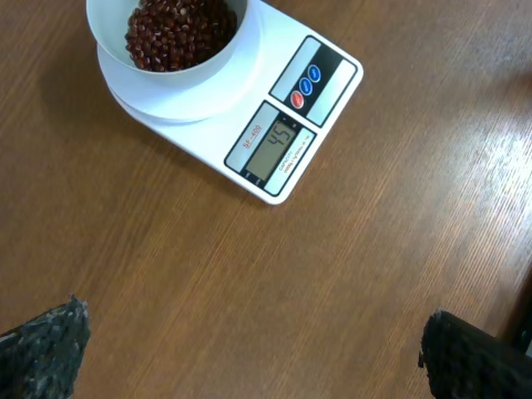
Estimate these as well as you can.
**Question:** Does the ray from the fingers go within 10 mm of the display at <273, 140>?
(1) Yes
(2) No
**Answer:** (2) No

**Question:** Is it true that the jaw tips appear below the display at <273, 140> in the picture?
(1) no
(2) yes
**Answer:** (2) yes

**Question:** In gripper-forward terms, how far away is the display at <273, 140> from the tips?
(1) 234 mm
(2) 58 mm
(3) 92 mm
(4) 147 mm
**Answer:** (1) 234 mm

